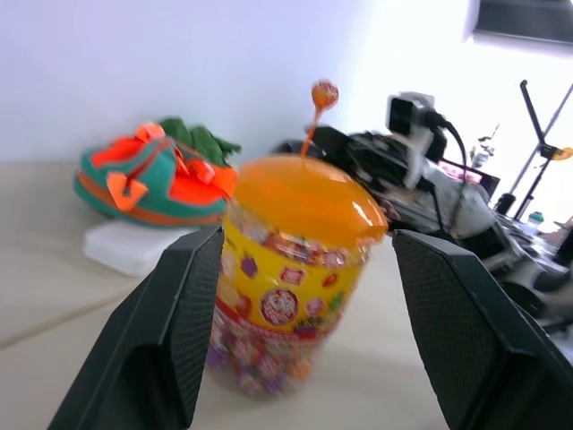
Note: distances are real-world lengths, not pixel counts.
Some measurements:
Measured point to point, point [195, 276] and point [348, 185] are 20.7 cm apart.
Measured from the camera, point [471, 312] is 6.4 cm away.
The distance between the lens and point [530, 320] is 6.1 cm.
When point [348, 185] and point [195, 276] are compared by distance to the camera, the closer is point [195, 276].
